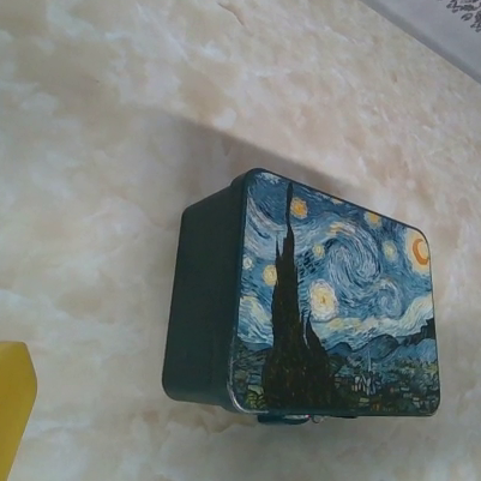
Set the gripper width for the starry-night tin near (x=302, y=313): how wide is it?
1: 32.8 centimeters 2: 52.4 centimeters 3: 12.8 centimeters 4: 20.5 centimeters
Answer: 3
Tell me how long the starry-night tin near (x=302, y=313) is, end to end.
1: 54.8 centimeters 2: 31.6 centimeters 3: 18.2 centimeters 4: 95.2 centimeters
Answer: 3
